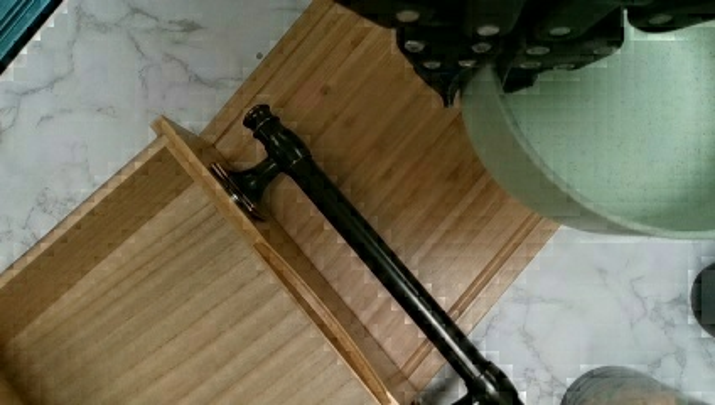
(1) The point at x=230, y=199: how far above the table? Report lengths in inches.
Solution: 4.9 inches
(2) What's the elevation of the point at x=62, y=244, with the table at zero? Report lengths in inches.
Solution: 4.2 inches
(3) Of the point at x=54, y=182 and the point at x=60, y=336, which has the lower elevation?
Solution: the point at x=54, y=182
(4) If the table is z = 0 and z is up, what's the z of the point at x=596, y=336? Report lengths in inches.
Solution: 0.0 inches
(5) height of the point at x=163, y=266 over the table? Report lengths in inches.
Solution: 1.5 inches
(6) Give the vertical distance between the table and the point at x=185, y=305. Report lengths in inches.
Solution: 1.5 inches
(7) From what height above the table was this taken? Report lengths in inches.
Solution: 18.9 inches
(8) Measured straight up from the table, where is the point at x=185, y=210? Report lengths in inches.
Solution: 1.5 inches
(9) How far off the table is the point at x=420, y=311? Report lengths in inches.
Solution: 3.9 inches
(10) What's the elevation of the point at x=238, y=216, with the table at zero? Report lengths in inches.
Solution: 5.0 inches
